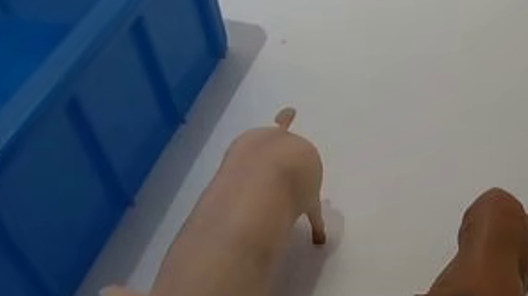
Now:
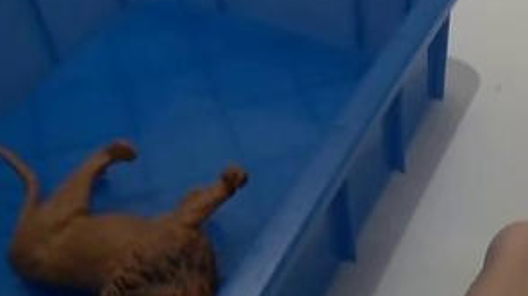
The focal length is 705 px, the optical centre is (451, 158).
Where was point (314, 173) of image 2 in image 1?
[19, 100]
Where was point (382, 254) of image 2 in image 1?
[162, 198]
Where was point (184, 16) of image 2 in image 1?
out of view
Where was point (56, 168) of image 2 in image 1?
out of view
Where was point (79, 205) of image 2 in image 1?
out of view
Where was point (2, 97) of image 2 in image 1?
out of view
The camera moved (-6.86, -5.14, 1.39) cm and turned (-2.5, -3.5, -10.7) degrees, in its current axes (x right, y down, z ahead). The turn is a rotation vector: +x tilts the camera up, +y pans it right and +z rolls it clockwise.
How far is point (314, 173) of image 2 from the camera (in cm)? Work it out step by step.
Match in image 1: (19, 100)
Lens distortion: small
Without the rotation = (19, 100) rotated by (2.5, 3.5, 10.7) degrees = (94, -2)
Disparity in x = 94 - 314 = -220 px
Pixels from centre = 94 - 451 = -357 px
Depth = (focal length * move right - pixels from centre * move ahead) / disparity = (705 * (-6.86) - (-357) * 1.39) / (-220) = (-4836.3 - (-496.23)) / (-220) = -4340.07 / (-220) = 19.7 cm
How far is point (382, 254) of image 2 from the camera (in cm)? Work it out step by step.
Match in image 1: (162, 198)
Lens distortion: small
Without the rotation = (162, 198) rotated by (2.5, 3.5, 10.7) degrees = (211, 118)
Disparity in x = 211 - 382 = -171 px
Pixels from centre = 211 - 451 = -240 px
Depth = (focal length * move right - pixels from centre * move ahead) / disparity = (705 * (-6.86) - (-240) * 1.39) / (-171) = (-4836.3 - (-333.6)) / (-171) = -4502.7 / (-171) = 26.3 cm
